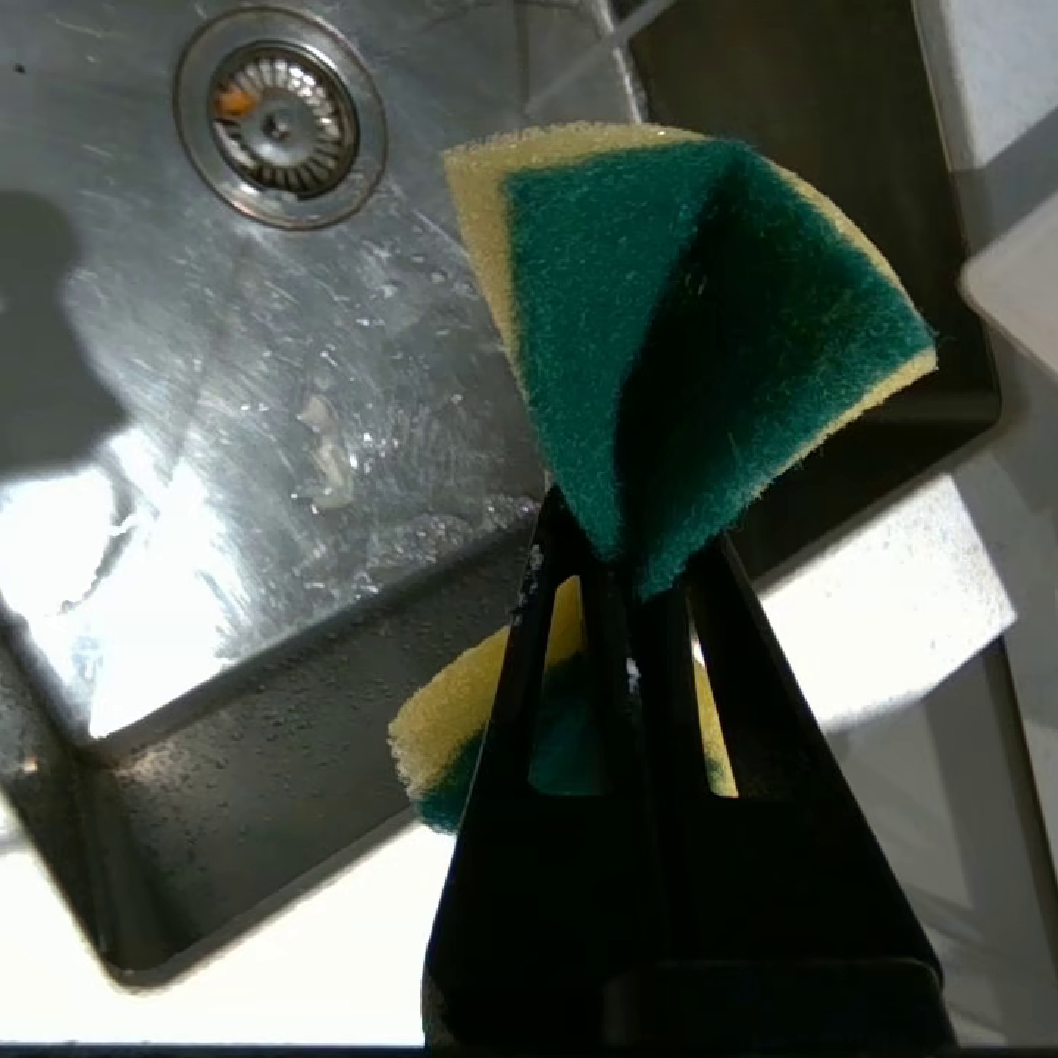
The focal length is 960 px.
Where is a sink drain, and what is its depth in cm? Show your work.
Location: (279, 105)
Opposite edges: (177, 117), (382, 117)
Span in pixels = 382 - 177 = 205 px
Physical span ≈ 11.3 cm
Distance from the camera = focal length * physical span / span in pixels = 960 * 11.3 / 205 = 52.9 cm
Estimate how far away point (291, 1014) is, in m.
0.31
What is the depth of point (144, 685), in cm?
49.2
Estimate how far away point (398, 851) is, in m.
0.33
